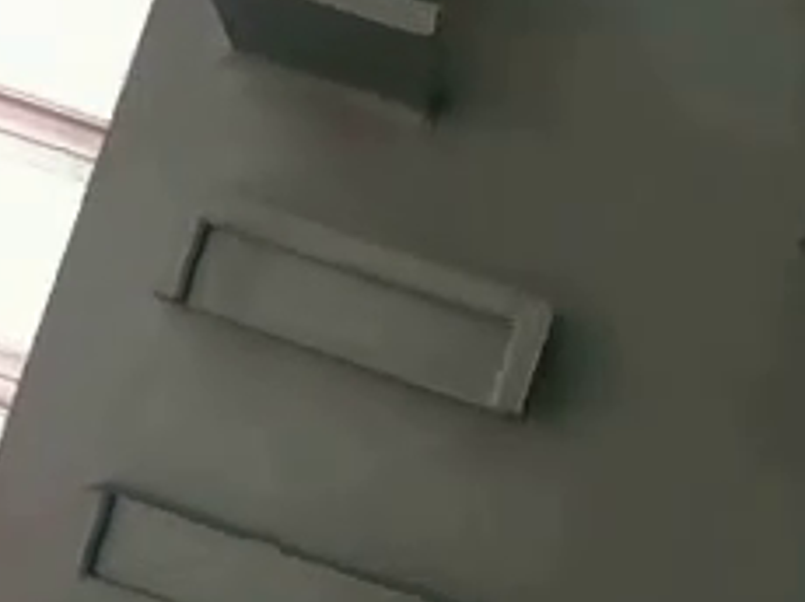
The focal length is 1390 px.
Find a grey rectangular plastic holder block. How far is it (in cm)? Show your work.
Pixel: (397, 316)
Endpoints: (185, 245), (537, 362)
Apparent size = √((537 − 185)² + (362 − 245)²) = 371 px
Physical size ≈ 5.5 cm
Distance from the camera = focal length × physical size / apparent size = 1390 × 5.5 / 371 = 20.6 cm
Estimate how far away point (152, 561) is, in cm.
20.6
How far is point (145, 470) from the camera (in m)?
0.215
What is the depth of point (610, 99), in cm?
21.5
